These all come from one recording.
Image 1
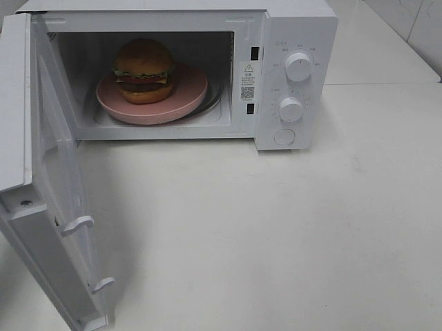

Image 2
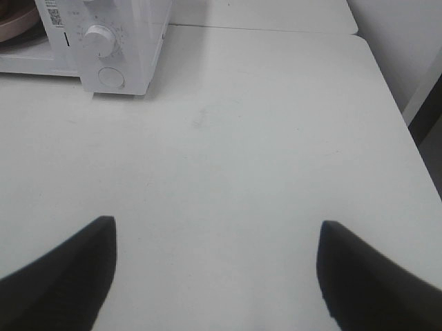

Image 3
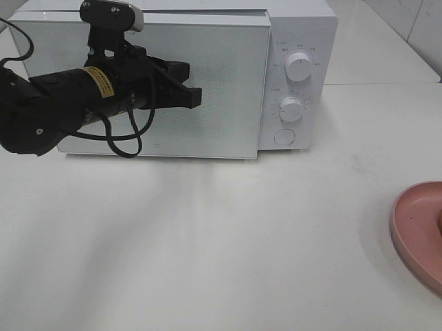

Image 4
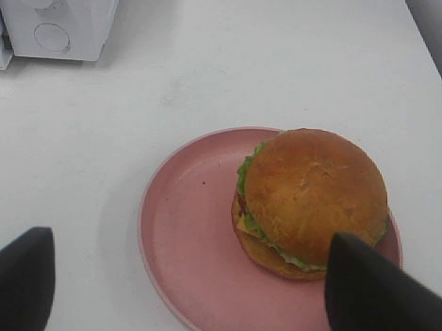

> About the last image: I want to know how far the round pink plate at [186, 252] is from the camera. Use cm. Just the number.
37.9
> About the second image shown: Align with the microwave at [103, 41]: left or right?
left
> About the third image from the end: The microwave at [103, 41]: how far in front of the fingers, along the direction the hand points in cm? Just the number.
36.2
